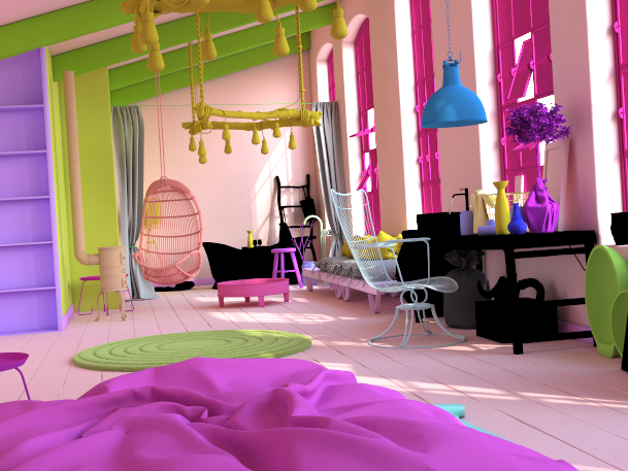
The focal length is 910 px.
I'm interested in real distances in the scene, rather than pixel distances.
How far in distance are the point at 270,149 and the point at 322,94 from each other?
1.27 meters

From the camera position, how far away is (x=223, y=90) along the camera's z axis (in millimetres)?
15140

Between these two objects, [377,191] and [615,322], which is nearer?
[615,322]

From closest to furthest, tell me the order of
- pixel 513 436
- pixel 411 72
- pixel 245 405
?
pixel 245 405, pixel 513 436, pixel 411 72

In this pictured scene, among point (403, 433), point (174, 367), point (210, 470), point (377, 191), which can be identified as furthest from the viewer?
point (377, 191)

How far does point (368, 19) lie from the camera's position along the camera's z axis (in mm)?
12501

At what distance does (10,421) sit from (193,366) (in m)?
0.78

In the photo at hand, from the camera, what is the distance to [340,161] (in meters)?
13.6

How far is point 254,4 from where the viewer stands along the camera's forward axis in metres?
5.72

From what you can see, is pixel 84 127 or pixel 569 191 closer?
pixel 569 191

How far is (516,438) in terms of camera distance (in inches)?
159

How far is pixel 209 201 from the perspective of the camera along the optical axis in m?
15.1

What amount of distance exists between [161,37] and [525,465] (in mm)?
9024

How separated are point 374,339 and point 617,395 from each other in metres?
2.79

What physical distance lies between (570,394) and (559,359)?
44.0 inches

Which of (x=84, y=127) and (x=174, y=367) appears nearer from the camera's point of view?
(x=174, y=367)

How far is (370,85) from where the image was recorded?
41.6ft

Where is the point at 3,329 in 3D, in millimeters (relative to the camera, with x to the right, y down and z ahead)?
(-3251, 983, 9472)

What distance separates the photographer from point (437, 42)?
9.36m

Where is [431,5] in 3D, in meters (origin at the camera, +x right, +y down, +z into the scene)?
(1.21, -2.37, 9.47)

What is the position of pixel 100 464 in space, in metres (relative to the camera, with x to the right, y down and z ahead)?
(-0.60, 0.65, 2.56)

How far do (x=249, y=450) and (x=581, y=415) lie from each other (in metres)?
2.36

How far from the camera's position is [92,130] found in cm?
1155
